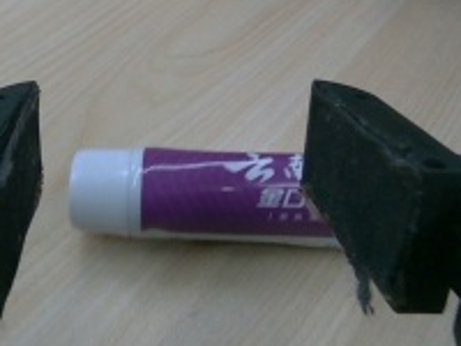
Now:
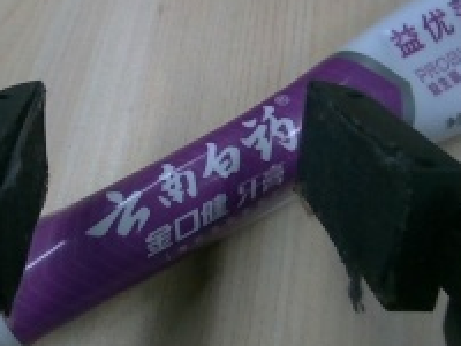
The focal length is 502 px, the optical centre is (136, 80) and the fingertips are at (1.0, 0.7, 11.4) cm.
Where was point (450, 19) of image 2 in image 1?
out of view
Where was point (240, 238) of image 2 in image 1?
[302, 256]
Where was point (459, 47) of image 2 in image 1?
out of view
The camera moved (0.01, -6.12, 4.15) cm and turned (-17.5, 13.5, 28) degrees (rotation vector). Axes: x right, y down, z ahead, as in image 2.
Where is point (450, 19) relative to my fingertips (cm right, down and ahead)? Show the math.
Same point in image 1: out of view, so can't triangulate
Estimated depth ≈ 13.2 cm
Right of the camera = (x − centre x) × depth / focal length = (450 − 136) × 13.2 / 502 = 8.3 cm
Down from the camera = (y − centre y) × depth / focal length = (19 − 80) × 13.2 / 502 = -1.6 cm
From the fingertips = (right, down, depth) − fingertips = (8.3, -1.6, 13.2) − (1.0, 0.7, 11.4) = (7.3, -2.3, 1.8) cm
Would the fingertips close on that exact spot? no
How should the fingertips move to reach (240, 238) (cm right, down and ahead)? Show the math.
Same point in image 1: (302, 256)
Lens distortion: small
Without the rotation = (302, 256) rotated by (17.5, -13.5, -28) degrees = (200, 35)
Disparity in y = 35 − 238 = -203 px
Pixels from centre = 35 − 80 = -45 px
Depth = (focal length × move down − pixels from centre × move ahead) / disparity = (502 × (-6.12) − (-45) × 4.15) / (-203) = (-3072.24 − (-186.75)) / (-203) = -2885.49 / (-203) = 14.2 cm
Right of the camera = (x − centre x) × depth / focal length = (240 − 136) × 14.2 / 502 = 2.9 cm
Down from the camera = (y − centre y) × depth / focal length = (238 − 80) × 14.2 / 502 = 4.5 cm
From the fingertips = (right, down, depth) − fingertips = (2.9, 4.5, 14.2) − (1.0, 0.7, 11.4) = (1.9, 3.8, 2.8) cm
Would the fingertips close on that exact spot? no
